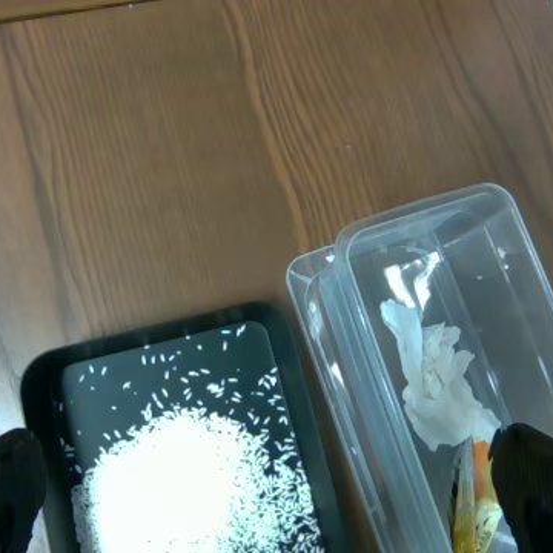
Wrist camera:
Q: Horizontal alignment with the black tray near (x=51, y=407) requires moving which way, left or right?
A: I'm going with left.
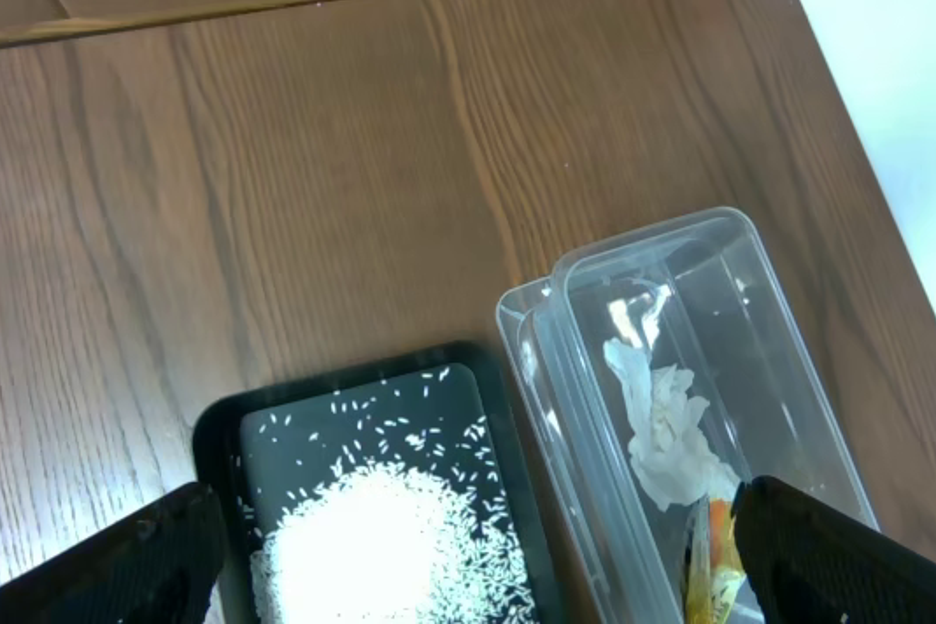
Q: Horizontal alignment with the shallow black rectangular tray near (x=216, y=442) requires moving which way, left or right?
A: I'm going with left.
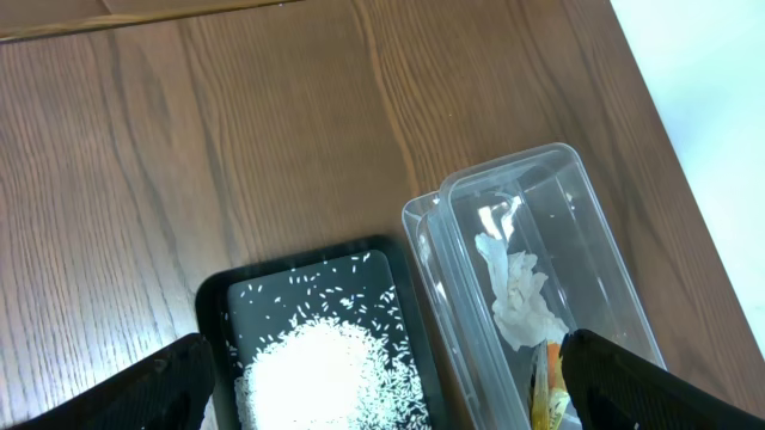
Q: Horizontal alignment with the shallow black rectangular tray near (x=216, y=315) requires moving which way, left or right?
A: I'm going with left.
